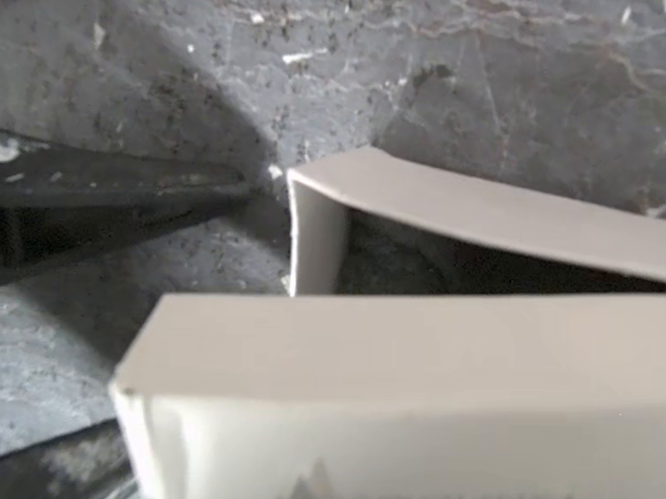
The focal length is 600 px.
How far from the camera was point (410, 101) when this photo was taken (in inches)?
5.20

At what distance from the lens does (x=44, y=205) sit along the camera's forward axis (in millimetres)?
129

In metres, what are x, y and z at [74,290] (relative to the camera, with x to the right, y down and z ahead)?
(-0.072, 0.011, 0.184)

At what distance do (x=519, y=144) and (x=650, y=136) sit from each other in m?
0.027

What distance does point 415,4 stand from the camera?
126 mm

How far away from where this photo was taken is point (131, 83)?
0.158 m

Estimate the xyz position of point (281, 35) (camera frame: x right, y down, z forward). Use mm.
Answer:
(-11, -46, 140)

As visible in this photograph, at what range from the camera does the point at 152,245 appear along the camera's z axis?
17.0 centimetres

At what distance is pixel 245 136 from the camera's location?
0.150 meters

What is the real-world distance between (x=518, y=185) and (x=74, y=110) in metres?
0.116

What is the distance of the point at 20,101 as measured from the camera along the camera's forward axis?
0.173 m

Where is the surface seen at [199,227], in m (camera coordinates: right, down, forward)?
(-0.033, -0.005, 0.162)

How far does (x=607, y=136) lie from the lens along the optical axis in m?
0.118

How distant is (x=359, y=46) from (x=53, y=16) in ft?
0.266

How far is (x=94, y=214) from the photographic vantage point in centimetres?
14.2

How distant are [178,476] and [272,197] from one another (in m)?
0.091

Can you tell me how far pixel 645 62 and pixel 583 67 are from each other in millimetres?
12
